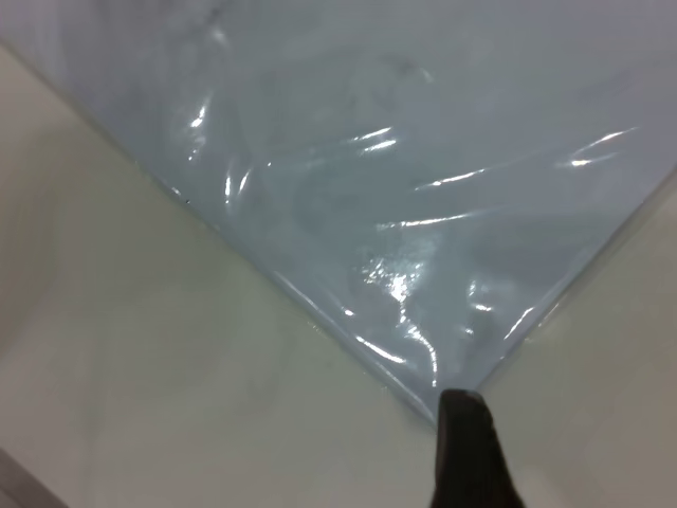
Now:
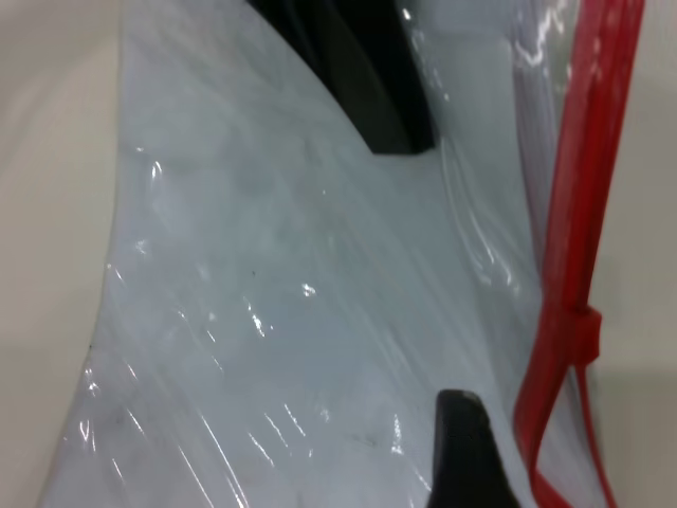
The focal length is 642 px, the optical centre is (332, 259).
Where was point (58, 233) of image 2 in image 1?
out of view
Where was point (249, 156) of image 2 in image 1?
out of view
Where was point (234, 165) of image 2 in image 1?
out of view
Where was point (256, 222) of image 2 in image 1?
out of view
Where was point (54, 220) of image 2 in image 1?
out of view
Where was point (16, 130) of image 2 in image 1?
out of view
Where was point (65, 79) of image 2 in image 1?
out of view
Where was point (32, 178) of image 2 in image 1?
out of view
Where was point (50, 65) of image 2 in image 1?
out of view
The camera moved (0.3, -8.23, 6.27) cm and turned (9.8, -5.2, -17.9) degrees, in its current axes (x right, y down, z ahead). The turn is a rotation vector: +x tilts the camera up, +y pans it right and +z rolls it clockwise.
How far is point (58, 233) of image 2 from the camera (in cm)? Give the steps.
Match in image 1: out of view, so can't triangulate
Depth ~ 31.8 cm
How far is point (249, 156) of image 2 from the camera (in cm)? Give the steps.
Match in image 1: out of view, so can't triangulate
Depth ~ 30.2 cm
